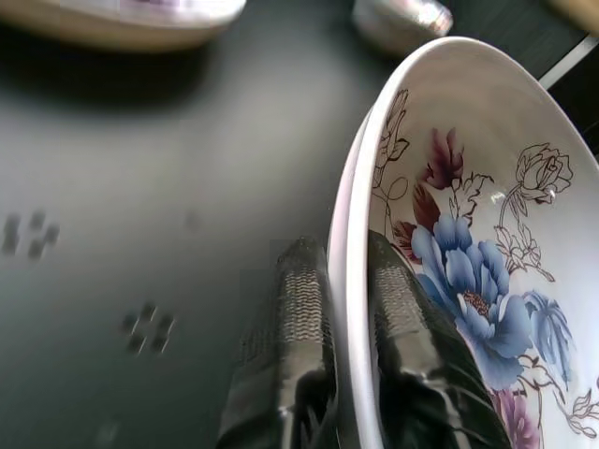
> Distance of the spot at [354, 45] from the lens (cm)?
The camera is 37.1 cm from the spot at [354, 45].
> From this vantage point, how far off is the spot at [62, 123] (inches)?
The camera is 6.6 in from the spot at [62, 123].
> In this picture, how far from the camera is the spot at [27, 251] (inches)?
Somewhere near 5.3 in.
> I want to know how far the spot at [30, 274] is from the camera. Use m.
Roughly 0.131 m from the viewpoint.
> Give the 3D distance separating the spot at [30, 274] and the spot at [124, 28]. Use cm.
roughly 13.2 cm
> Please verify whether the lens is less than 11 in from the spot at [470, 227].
yes
